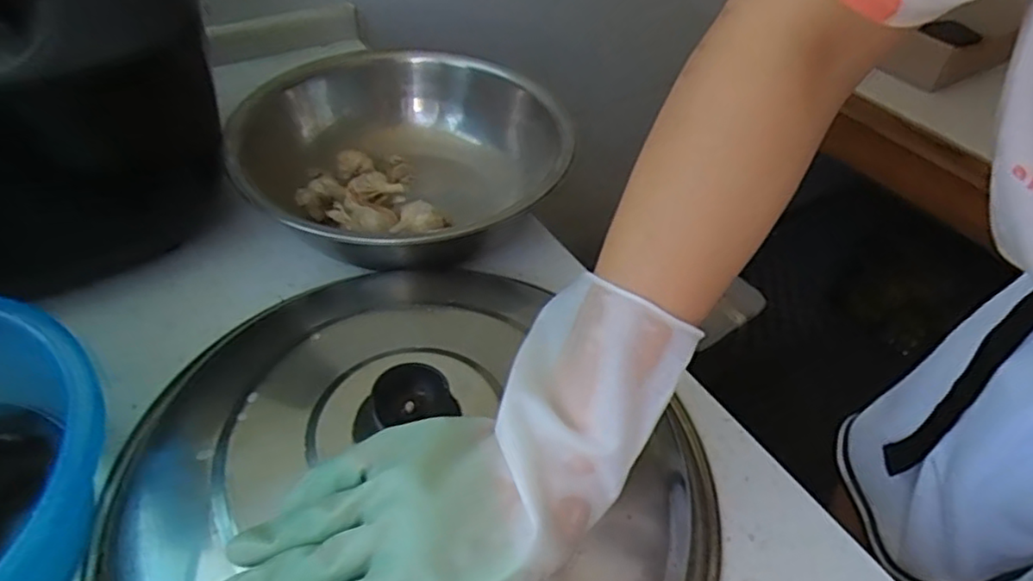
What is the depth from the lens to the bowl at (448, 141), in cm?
55.2
